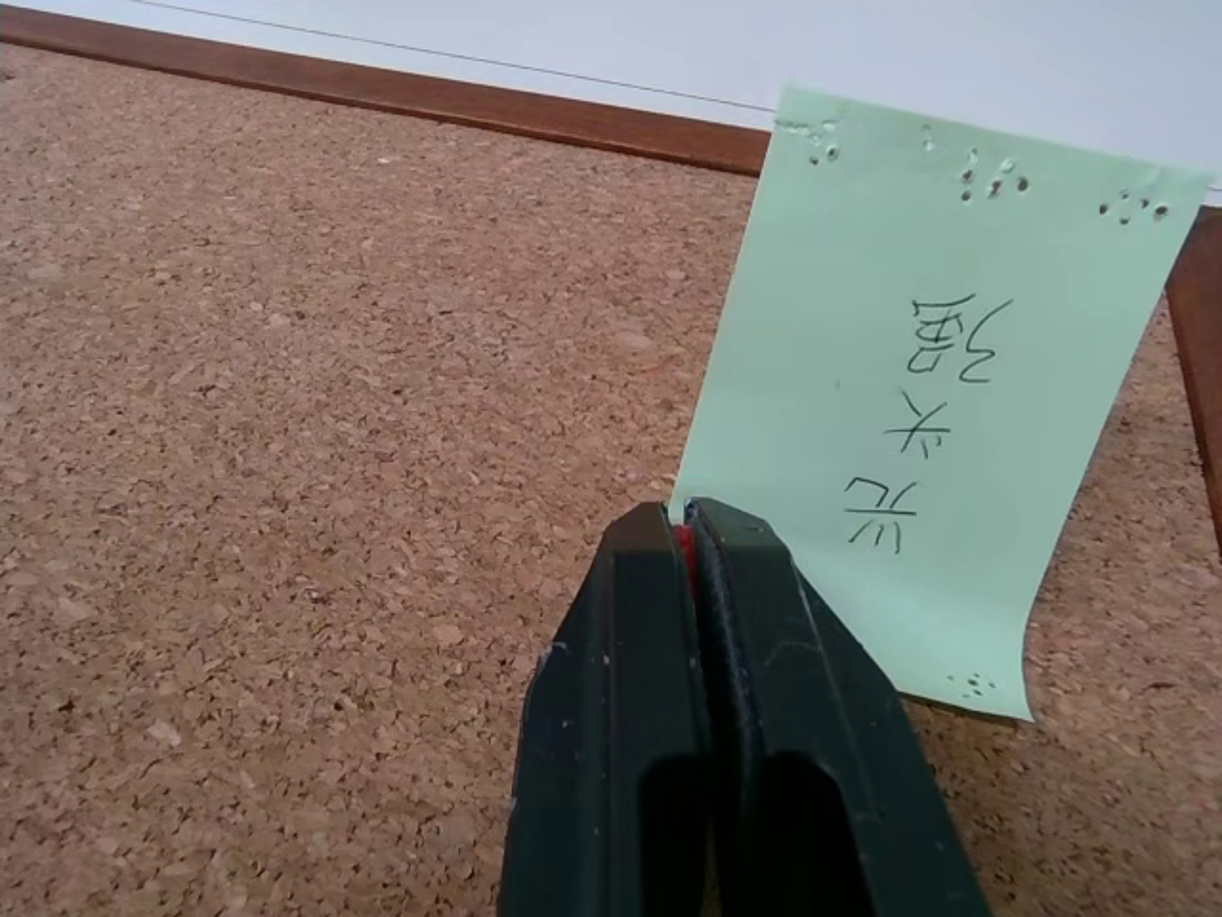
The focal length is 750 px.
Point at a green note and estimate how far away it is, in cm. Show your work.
Location: (940, 304)
Edge pixels: (716, 338), (1094, 444)
Apparent span = √((1094 − 716)² + (444 − 338)²) = 393 px
Real span ≈ 4.9 cm
Distance = focal length × real span ÷ apparent span = 750 × 4.9 ÷ 393 = 9.4 cm
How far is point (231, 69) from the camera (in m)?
0.203
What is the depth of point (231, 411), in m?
0.125
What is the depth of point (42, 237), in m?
0.157
